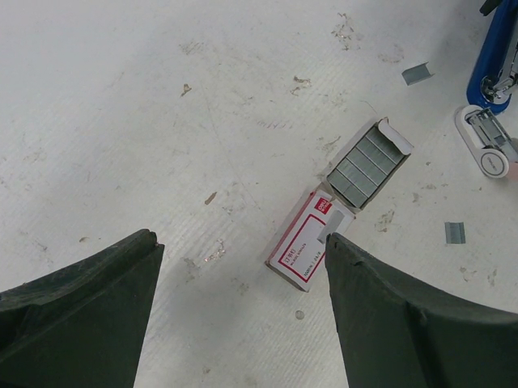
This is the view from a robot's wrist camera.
Would lining up on the small pink-and-white gadget located at (x=490, y=149) mean heading right? Write 1 for yes and 0 for no. 1
how far sideways is the open red-and-white staple box located at (x=312, y=247) from the tool tip
(Unit: cm) 4.8 cm to the right
Teleop check — nudging the hand 20 cm forward, would it still be short of the small pink-and-white gadget located at (x=490, y=149)? Write 1 for yes and 0 for no. 0
